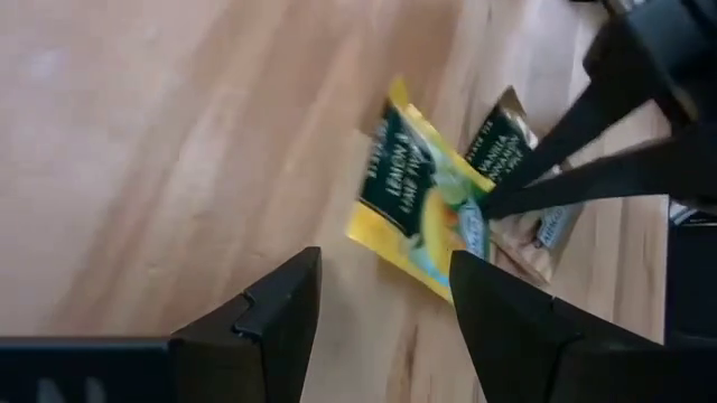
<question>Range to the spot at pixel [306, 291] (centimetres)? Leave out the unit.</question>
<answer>8.2</answer>
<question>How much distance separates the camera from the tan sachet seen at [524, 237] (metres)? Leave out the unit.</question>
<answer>0.174</answer>
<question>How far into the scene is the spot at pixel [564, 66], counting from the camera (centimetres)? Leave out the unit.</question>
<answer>22.2</answer>
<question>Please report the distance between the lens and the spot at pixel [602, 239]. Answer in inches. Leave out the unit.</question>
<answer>9.4</answer>
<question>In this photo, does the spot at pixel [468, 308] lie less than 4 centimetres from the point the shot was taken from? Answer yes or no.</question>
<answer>No</answer>
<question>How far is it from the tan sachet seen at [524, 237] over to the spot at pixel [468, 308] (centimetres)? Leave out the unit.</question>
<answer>9.6</answer>
